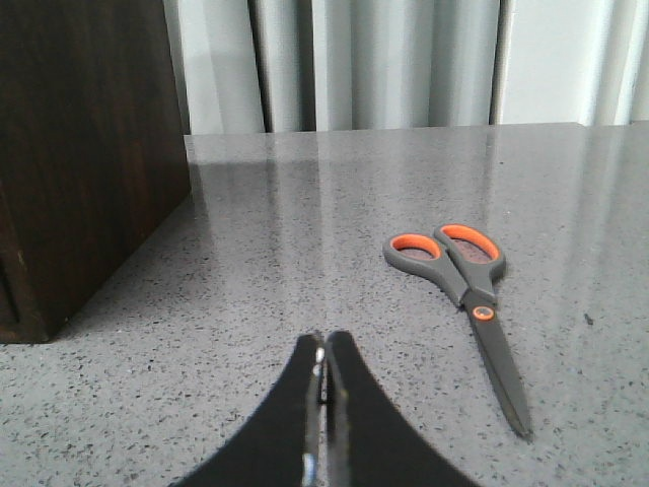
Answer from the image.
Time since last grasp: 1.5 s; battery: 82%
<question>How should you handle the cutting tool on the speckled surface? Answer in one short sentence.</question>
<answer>Keep the blades closed and avoid pointing the tip at anyone.</answer>
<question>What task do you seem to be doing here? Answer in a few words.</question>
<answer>Probably picking up scissors</answer>
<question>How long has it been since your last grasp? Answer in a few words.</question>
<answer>1.5 seconds</answer>
<question>What's nearer the camera in this picture, the spot at (430, 413) or the scissors at (470, 289)?</question>
<answer>the spot at (430, 413)</answer>
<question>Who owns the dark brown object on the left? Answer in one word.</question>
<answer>Unknown</answer>
